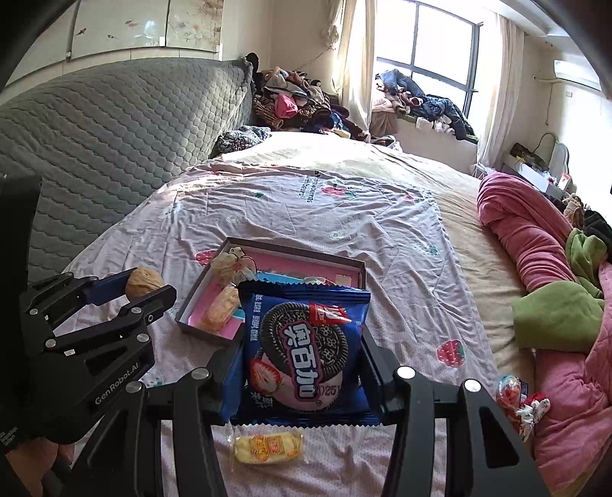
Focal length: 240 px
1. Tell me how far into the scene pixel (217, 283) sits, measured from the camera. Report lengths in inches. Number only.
16.5
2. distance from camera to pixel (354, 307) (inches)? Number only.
4.2
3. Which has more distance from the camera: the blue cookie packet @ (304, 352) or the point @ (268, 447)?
point @ (268, 447)
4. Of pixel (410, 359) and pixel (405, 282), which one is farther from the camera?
pixel (405, 282)
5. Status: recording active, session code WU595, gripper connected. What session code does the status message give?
The session code is WU595.
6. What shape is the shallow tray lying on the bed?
It is rectangular.
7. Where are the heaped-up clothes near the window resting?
They are piled on the ledge beneath the window.
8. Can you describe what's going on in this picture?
Black gripper jaws hold a packaged snack above a bed in a bright, cluttered bedroom, with other small items on the sheet and clothes piled in the background.
